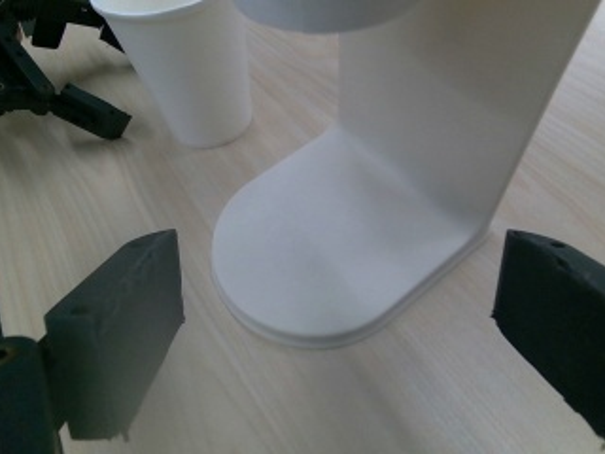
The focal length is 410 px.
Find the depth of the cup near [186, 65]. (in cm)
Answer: It's roughly 20.8 centimetres from the lens.
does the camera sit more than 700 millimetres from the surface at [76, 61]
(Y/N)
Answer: N
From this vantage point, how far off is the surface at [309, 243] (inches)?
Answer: That's 7.9 inches.
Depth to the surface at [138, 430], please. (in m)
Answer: Around 0.166 metres.
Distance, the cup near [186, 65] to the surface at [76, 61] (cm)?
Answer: Just about 18.3 centimetres.
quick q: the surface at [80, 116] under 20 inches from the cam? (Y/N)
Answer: Y
